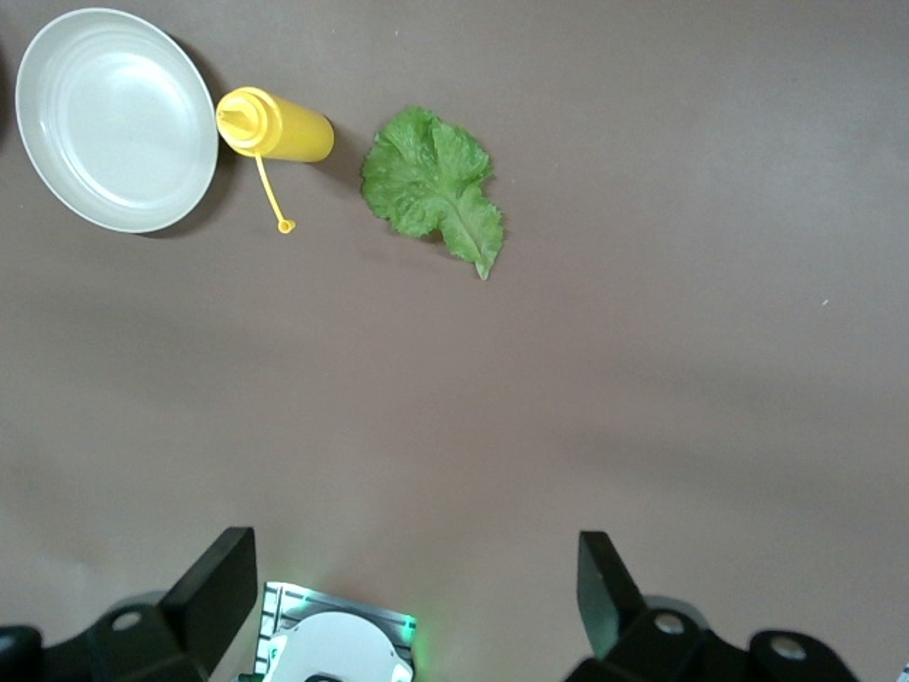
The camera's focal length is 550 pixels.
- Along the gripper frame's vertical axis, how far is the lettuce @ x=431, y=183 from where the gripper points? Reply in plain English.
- Shift 16.8cm up.
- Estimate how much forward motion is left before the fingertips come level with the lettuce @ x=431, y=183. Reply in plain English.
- 38.1cm along the approach axis.
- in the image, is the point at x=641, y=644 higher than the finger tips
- No.
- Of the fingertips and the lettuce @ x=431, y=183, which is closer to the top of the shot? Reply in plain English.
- The lettuce @ x=431, y=183 is nearer the top of the shot than the fingertips.
